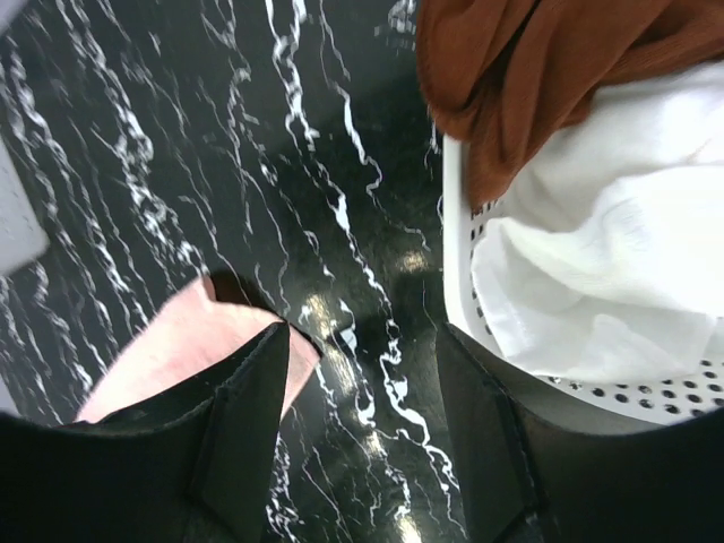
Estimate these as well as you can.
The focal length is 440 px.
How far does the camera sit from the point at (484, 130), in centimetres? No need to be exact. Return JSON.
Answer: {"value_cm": 21}
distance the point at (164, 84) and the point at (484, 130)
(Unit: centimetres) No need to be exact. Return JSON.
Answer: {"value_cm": 34}
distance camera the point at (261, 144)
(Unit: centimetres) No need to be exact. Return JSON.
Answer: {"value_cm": 38}
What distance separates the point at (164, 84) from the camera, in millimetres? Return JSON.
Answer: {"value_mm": 414}
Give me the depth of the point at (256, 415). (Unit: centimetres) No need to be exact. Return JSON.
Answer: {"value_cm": 11}
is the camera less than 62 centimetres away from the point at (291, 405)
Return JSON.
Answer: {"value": true}
